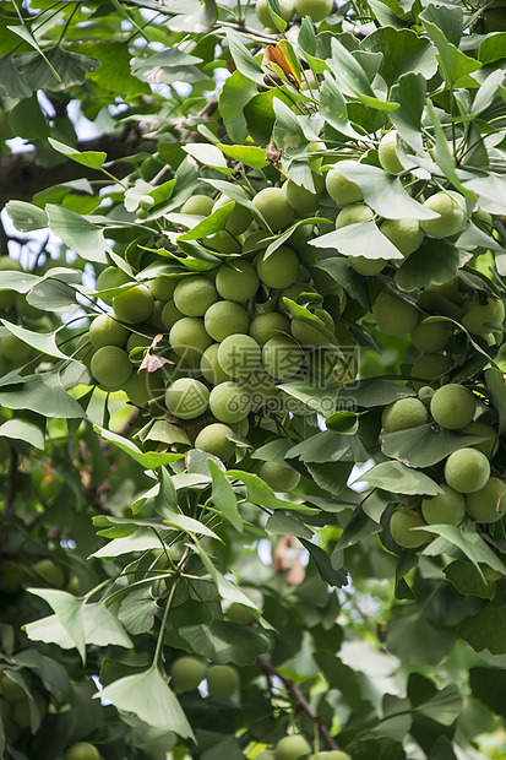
(1) Find the distance between the green leaf located at (384, 194) and the camera. Roughly is fine.
Solution: 55 cm.
(2) In this picture, how far from the camera is the cluster of green fruit located at (299, 750)? Roughly is fine.
Solution: 78 cm.
(3) Is the camera more than 100 cm away from the unripe fruit located at (453, 406)? True or false?
Solution: False.
(4) Is the spot at pixel (132, 602) set back farther from the camera than the spot at pixel (63, 508)? True or false?
Solution: False.
